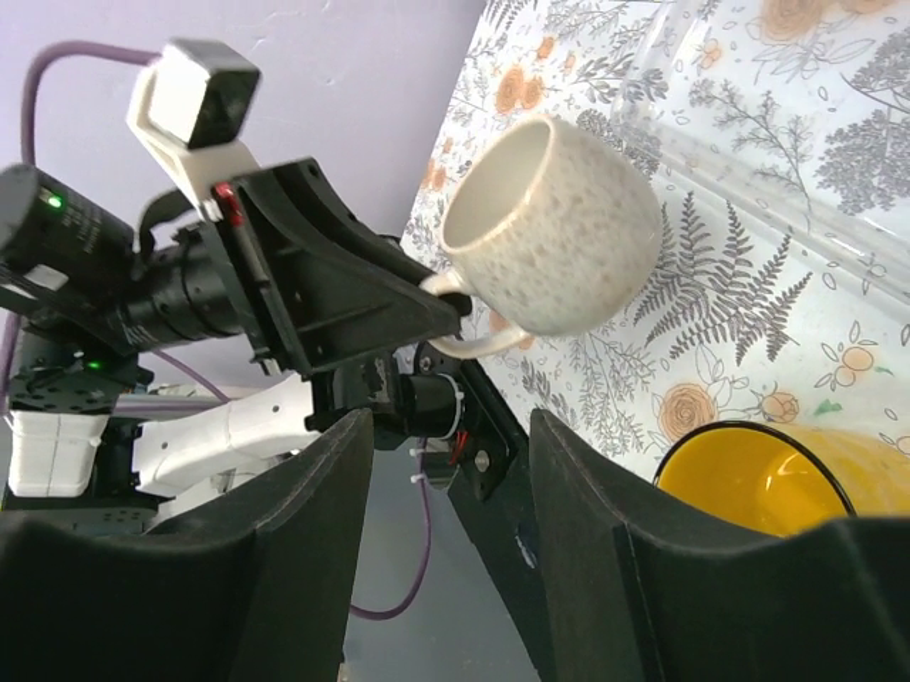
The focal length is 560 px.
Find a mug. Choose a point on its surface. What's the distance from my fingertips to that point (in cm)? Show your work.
Where the fingertips would meet: pixel (450, 419), depth ≈ 14.9 cm
Mug: pixel (558, 246), depth ≈ 23.3 cm
Forward = object depth - fingertip depth = 23.3 - 14.9 = 8.4 cm
Right of the fingertips ≈ 4.4 cm
Down from the fingertips ≈ -6.1 cm
Total distance = √(forward² + right² + down²) = √(8.4² + 4.4² + (-6.1)²) = 11.3 cm
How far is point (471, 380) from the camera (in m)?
0.544
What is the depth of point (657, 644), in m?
0.060
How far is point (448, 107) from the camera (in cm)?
69.3
